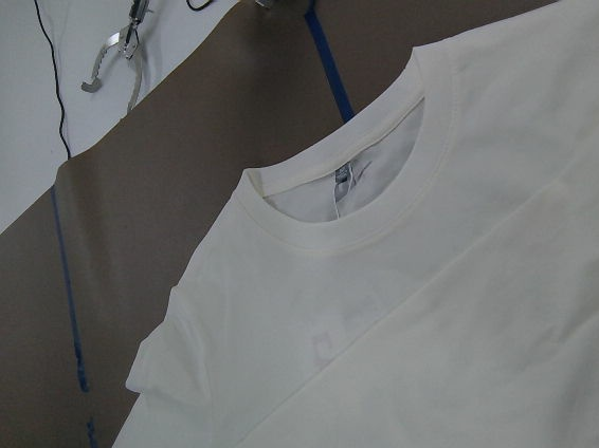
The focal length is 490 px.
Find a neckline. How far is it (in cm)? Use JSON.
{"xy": [427, 79], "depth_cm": 33.5}
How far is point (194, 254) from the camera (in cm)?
44.7
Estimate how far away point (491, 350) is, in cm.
29.4
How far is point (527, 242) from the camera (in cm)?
28.9
